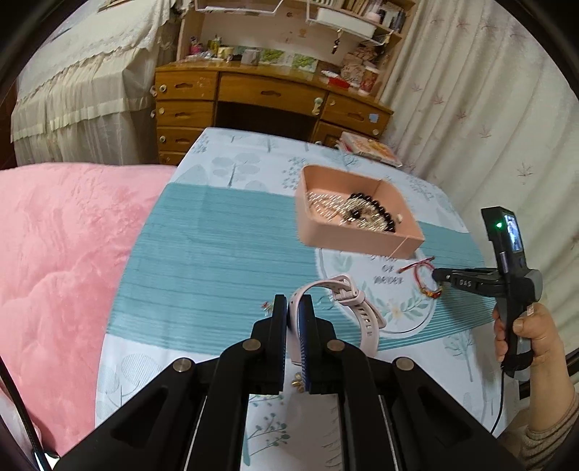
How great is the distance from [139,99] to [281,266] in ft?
3.911

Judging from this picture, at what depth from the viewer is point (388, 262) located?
0.298 m

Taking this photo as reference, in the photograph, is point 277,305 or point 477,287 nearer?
point 277,305

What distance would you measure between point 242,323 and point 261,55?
5.095ft

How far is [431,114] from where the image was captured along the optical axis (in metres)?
0.685

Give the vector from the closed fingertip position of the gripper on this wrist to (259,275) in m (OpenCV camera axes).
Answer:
(-0.031, -0.003, 0.110)

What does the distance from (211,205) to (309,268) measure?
0.156m

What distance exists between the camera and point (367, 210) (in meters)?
0.340

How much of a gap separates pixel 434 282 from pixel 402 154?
2.735ft

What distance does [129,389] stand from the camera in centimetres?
13.1

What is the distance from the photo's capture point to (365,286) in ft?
0.866

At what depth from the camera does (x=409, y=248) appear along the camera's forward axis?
0.947 ft

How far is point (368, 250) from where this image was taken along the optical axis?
0.960 ft

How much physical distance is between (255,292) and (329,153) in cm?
37.1

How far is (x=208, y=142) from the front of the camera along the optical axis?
1.278 ft

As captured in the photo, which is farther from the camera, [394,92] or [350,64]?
[350,64]

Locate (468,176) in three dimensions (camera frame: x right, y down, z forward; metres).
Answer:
(0.576, -0.221, 0.513)

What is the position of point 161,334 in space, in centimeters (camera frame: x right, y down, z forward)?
(-12.0, 8.4, 17.4)

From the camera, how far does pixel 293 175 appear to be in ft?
1.224

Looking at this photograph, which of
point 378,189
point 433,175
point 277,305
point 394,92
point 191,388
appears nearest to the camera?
point 191,388

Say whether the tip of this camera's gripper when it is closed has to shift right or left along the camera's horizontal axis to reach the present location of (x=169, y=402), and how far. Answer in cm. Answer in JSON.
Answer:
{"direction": "left", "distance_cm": 3.6}

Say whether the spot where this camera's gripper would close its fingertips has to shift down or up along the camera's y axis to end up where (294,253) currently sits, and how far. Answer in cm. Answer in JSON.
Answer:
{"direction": "up", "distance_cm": 2.6}

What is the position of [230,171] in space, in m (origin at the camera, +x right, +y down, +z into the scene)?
(-0.095, -0.121, 0.343)

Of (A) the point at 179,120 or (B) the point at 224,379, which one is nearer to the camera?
(B) the point at 224,379

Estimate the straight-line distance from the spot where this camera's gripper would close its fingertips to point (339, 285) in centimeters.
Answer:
3.8

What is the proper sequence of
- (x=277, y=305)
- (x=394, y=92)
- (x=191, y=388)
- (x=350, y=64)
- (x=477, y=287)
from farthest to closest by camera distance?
(x=350, y=64) → (x=394, y=92) → (x=477, y=287) → (x=277, y=305) → (x=191, y=388)

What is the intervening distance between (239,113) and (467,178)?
1.220 meters
